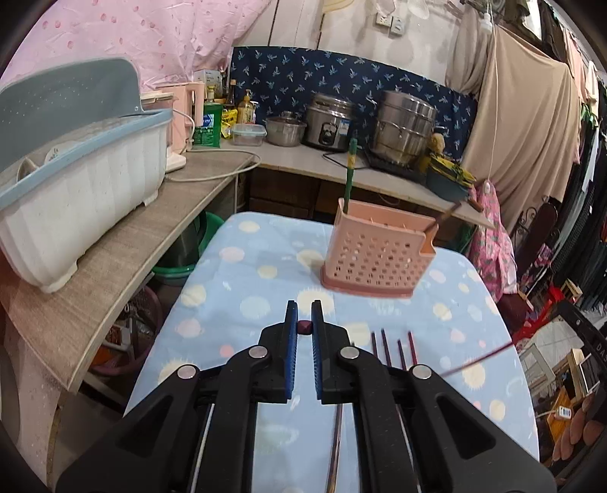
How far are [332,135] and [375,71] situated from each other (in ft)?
1.641

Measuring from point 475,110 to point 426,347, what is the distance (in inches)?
54.73

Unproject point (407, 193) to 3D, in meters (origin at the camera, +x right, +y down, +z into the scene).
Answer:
(0.387, -0.199, 0.804)

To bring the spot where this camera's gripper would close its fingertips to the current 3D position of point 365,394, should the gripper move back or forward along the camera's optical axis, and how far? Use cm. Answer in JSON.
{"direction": "back", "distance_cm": 7.8}

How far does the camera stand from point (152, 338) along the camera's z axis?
0.500 metres

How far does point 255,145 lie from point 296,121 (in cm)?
22.0

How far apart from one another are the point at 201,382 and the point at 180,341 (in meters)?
0.264

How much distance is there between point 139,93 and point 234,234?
1.320ft

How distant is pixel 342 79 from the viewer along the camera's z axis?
39.31 inches

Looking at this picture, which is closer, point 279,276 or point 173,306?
point 173,306

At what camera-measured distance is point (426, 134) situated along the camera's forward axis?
83.3 cm

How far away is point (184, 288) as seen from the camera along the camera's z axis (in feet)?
1.141

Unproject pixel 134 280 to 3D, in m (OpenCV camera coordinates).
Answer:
(-0.233, 0.047, 0.256)

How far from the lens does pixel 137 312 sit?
1.731 ft

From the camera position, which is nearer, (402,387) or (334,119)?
(402,387)

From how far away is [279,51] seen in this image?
0.927 m

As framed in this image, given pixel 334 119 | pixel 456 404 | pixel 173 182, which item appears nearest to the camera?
pixel 456 404

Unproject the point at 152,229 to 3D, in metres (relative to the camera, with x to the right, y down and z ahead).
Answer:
(-0.265, -0.029, 0.345)

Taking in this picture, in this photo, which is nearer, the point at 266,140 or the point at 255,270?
the point at 255,270

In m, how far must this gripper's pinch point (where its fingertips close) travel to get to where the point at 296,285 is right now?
0.268

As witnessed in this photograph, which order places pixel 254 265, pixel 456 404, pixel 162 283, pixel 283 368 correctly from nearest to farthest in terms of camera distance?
pixel 456 404, pixel 283 368, pixel 254 265, pixel 162 283

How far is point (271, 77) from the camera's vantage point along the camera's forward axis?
1038 mm

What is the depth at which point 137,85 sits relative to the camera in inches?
12.43

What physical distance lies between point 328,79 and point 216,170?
0.887 m

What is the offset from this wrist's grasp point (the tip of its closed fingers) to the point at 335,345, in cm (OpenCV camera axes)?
(1.2, 0.3, -4.9)

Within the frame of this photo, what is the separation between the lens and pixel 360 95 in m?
1.043

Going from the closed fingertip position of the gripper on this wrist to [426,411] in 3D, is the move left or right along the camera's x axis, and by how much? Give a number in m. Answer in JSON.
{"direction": "right", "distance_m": 0.031}
